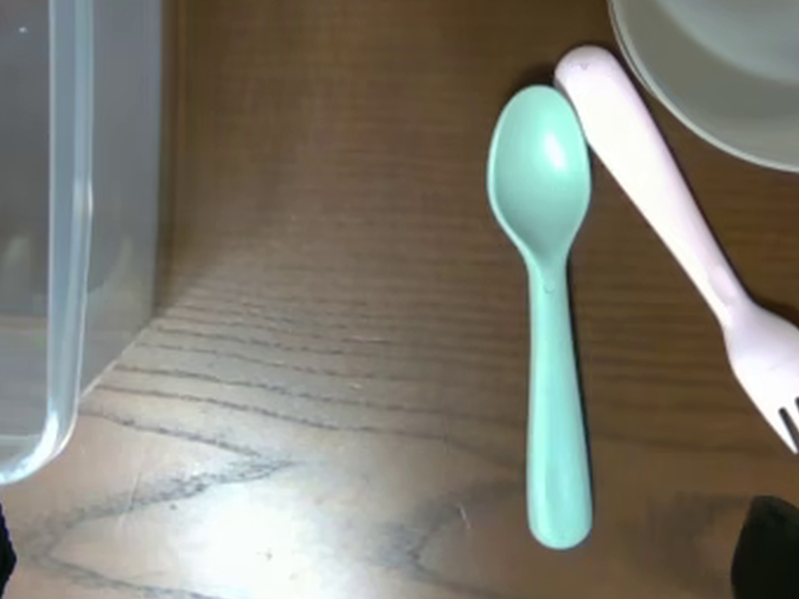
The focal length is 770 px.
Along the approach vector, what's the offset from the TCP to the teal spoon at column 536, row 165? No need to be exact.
Estimated 7 inches.
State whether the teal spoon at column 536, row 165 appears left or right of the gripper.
That's right.
